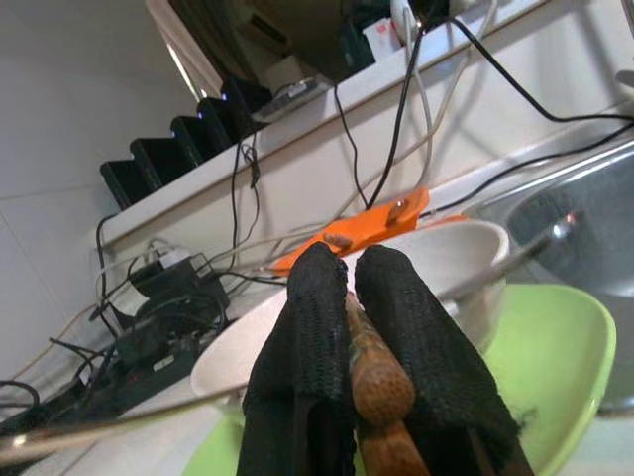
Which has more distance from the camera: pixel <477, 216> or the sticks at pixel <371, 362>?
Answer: pixel <477, 216>
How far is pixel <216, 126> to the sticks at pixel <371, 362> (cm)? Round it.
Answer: approx. 70 centimetres
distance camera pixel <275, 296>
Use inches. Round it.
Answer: approx. 11 inches
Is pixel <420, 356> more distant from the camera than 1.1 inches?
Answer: yes
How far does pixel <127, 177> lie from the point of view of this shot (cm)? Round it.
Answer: approx. 78 centimetres
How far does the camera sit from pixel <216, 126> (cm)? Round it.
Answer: approx. 70 centimetres
